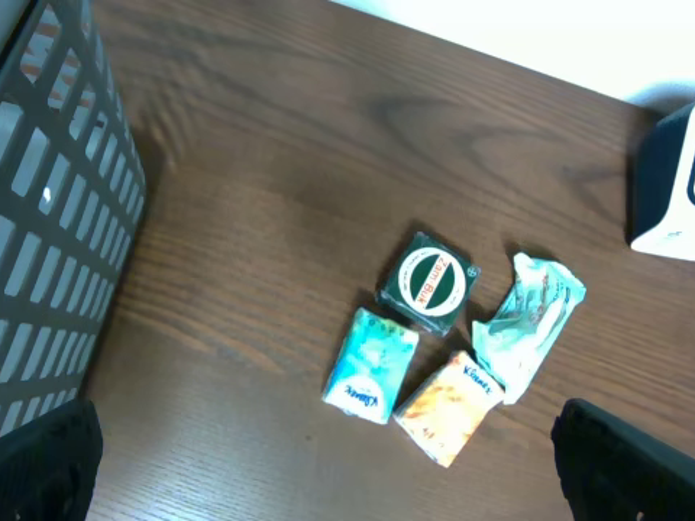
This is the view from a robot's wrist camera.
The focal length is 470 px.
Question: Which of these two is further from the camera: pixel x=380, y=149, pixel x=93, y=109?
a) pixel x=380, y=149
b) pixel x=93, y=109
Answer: a)

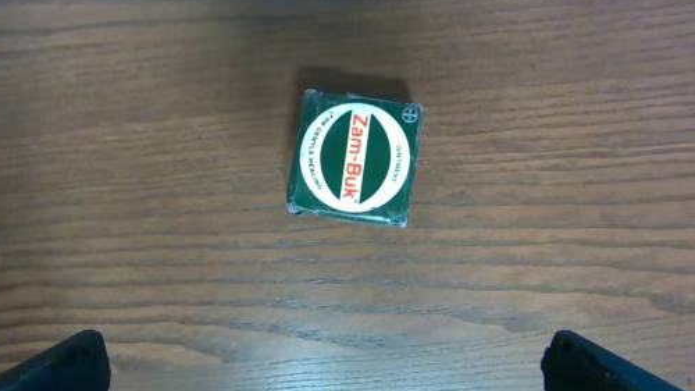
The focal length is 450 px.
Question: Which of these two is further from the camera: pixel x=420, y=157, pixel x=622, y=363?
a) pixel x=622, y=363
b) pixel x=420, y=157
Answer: b)

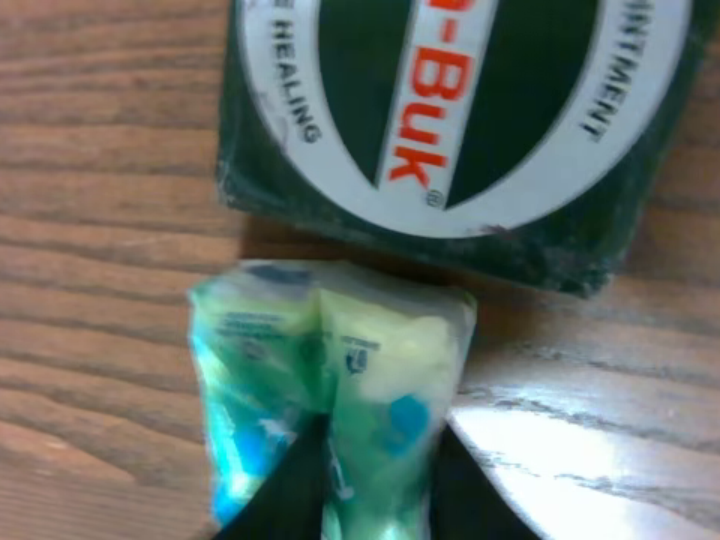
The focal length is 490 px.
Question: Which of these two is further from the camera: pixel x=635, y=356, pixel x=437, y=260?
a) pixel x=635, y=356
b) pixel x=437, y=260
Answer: a)

